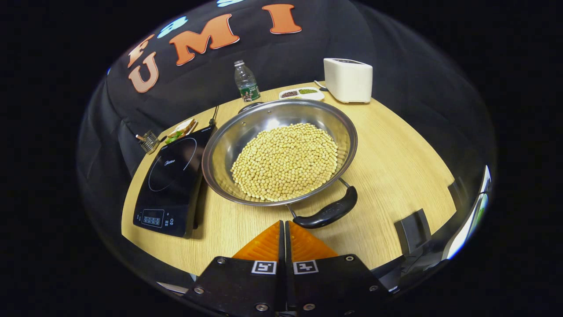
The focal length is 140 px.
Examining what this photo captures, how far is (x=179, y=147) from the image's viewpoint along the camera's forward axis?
325 millimetres

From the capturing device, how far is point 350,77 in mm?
298

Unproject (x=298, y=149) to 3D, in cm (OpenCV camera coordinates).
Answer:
(2.8, -2.4, 24.6)

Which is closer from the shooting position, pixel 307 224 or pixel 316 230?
pixel 307 224

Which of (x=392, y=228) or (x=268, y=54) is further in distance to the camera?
(x=268, y=54)

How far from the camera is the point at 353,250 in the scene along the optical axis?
0.413 ft

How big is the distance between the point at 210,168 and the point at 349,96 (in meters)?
0.417

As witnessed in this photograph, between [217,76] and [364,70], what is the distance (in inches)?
25.49

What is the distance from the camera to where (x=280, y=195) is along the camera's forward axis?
7.68 inches

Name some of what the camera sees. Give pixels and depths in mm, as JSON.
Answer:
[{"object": "black flat induction cooktop", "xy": [169, 185], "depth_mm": 230}]

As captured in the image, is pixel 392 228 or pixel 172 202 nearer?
pixel 392 228

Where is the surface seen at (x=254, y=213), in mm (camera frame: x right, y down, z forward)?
(-42, 90, 200)

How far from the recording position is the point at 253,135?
297mm

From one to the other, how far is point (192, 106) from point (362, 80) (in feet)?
2.666

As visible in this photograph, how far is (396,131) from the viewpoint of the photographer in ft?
0.818

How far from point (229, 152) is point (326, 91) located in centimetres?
46.9

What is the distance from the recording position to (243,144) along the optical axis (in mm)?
286

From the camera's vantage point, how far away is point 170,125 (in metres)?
0.663
